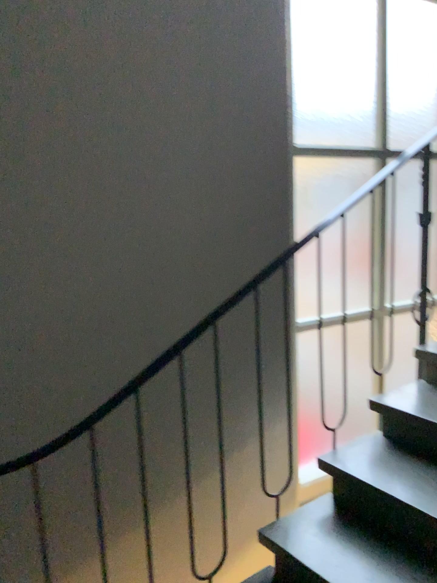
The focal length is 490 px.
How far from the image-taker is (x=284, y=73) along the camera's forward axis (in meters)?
2.02

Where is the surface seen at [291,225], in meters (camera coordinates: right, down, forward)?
(0.34, -0.28, 2.27)

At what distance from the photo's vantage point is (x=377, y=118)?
8.56 feet

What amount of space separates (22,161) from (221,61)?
0.83 meters

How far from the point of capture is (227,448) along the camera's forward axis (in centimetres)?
207

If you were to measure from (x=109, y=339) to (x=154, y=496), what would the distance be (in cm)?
65

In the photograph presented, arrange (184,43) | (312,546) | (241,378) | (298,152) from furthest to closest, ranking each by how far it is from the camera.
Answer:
(298,152), (241,378), (184,43), (312,546)

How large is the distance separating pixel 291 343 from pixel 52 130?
4.39 ft

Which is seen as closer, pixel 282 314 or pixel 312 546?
pixel 312 546

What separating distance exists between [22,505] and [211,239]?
3.76 feet

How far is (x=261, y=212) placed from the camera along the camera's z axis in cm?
201

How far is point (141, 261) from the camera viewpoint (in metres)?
1.75

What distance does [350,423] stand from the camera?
2656mm

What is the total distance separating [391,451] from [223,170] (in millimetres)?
1260

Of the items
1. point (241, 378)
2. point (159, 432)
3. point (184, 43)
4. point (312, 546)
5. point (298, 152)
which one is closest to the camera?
point (312, 546)

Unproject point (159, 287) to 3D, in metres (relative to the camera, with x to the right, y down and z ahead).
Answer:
(-0.22, 0.01, 1.80)

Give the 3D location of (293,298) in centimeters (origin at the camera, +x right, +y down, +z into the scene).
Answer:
(37, 6, 235)

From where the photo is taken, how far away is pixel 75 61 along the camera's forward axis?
1.56 m

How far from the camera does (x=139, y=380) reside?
168 centimetres

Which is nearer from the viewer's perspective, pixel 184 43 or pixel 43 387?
pixel 43 387

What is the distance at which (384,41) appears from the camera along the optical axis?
8.33ft

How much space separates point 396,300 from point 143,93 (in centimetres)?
187
